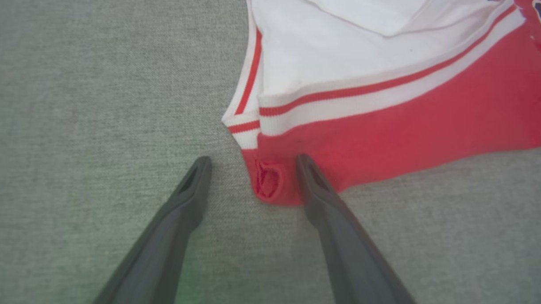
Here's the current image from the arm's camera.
Operator: Depth to point x=34, y=244, please. (Unit: centimeters)
Robot: 8.5 centimeters.
Operator: In this photo, does point x=101, y=239 lie less than 7 centimeters from the point the shot was taken from? Return a boolean.
Robot: False
Operator: What's the depth of point x=107, y=185 in this frame, in centimeters?
Robot: 9.3 centimeters.
Operator: What is the Euclidean distance between point x=276, y=10 and point x=107, y=185, in centimeters?
Robot: 12.4 centimeters.
Operator: I'm checking: point x=276, y=10 further than 30 centimeters from the camera? Return a boolean.
Robot: False
Operator: what is distance of point x=403, y=165 to the camera
(Unit: centimeters)
Robot: 10.6 centimeters.
Operator: please estimate depth for point x=308, y=36
(Unit: centimeters)
Robot: 11.6 centimeters.
